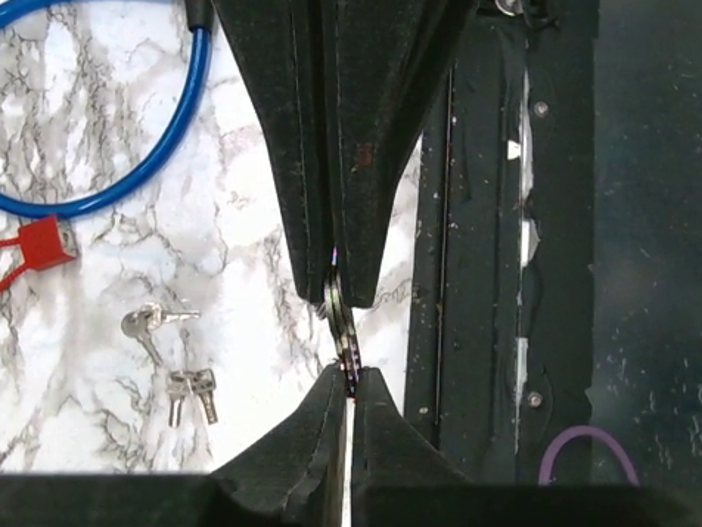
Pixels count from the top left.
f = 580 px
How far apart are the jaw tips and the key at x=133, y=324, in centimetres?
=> 33.8
